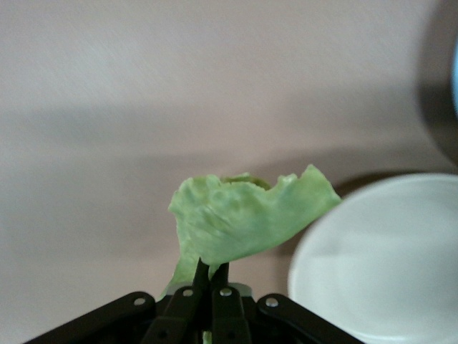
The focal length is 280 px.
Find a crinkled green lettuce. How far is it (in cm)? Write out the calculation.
Pixel: (243, 218)
Endpoints: (214, 175), (253, 254)
Apparent size = sqrt((253 - 214)^2 + (254 - 175)^2) = 88 px
Real size ≈ 4.5 cm
Depth = focal length * real size / apparent size = 280 * 4.5 / 88 = 14.3 cm
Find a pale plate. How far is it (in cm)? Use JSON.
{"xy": [378, 261], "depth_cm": 24.4}
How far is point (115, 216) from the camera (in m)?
0.266
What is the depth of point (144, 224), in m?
0.265
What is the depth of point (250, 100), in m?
0.221
